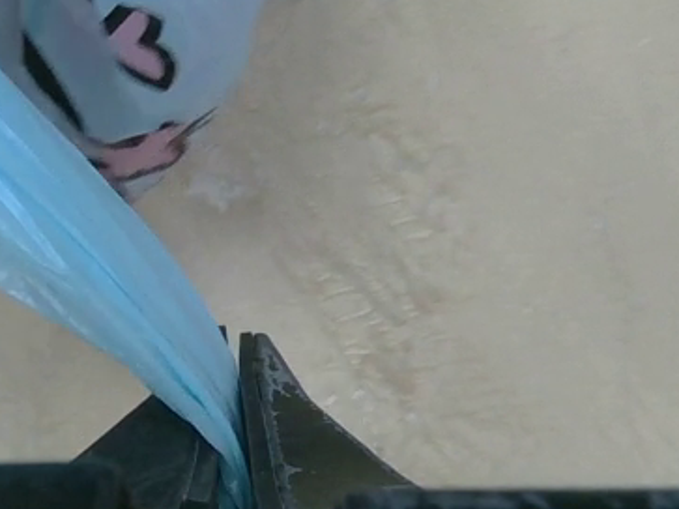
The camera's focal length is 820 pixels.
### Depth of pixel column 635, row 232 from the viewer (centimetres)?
It's roughly 28.8 centimetres from the lens.

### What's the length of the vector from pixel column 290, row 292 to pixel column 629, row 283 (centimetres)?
Looks like 11.8 centimetres.

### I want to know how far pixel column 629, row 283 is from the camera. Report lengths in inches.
It's about 11.3 inches away.

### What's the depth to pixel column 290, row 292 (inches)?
10.0 inches.

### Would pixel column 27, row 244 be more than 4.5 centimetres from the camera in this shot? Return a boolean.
True

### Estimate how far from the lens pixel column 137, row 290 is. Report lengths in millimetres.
I'd estimate 96 millimetres.

